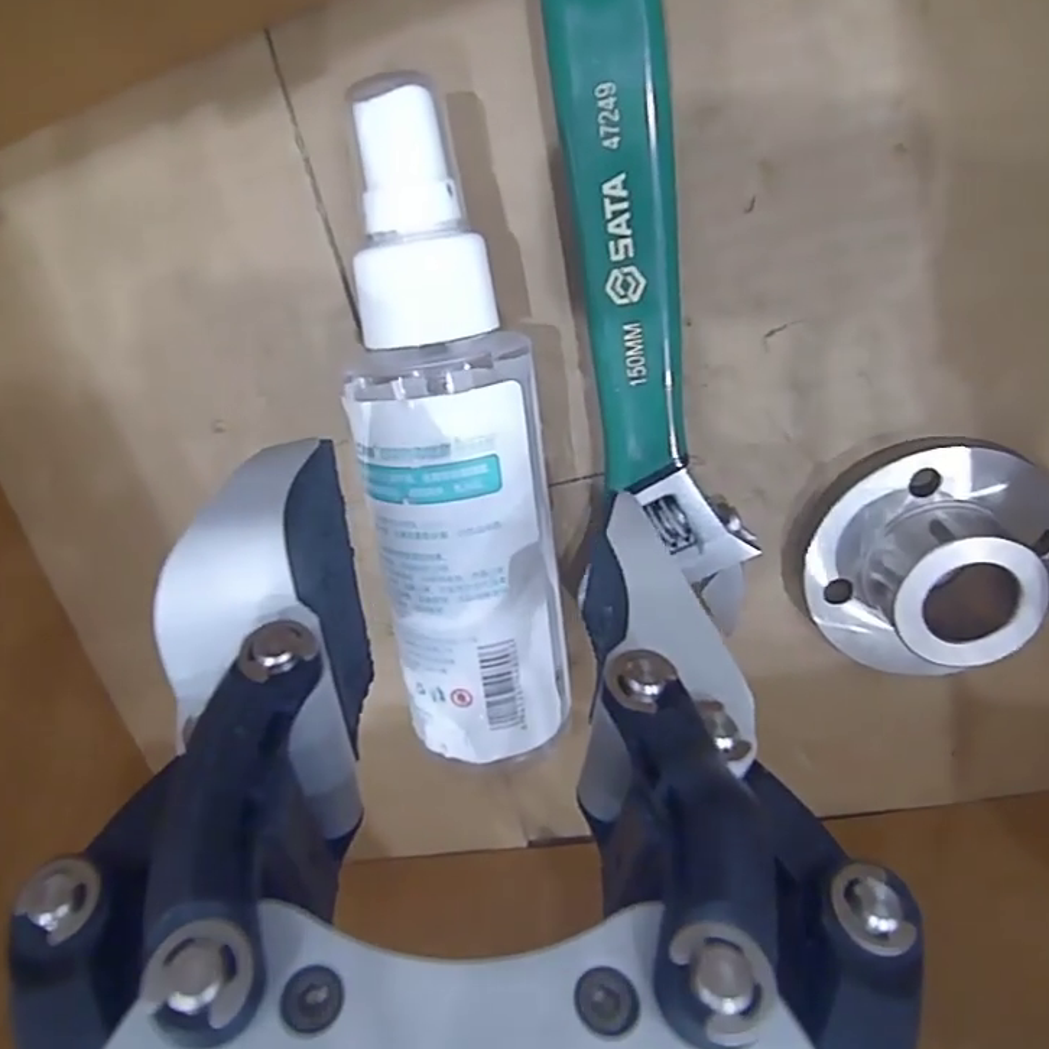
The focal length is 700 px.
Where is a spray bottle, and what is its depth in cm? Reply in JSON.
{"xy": [437, 392], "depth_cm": 12.2}
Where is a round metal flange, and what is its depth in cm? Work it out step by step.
Location: (937, 561)
Edges: (939, 441), (939, 674)
Size in the image = 674 - 441 = 233 px
Real size ~ 4.7 cm
Depth = focal length * real size / size in the image = 700 * 4.7 / 233 = 14.1 cm
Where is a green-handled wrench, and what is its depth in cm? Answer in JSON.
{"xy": [603, 5], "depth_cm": 11.7}
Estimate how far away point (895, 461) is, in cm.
14.0
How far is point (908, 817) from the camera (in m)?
0.18
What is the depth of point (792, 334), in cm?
14.1
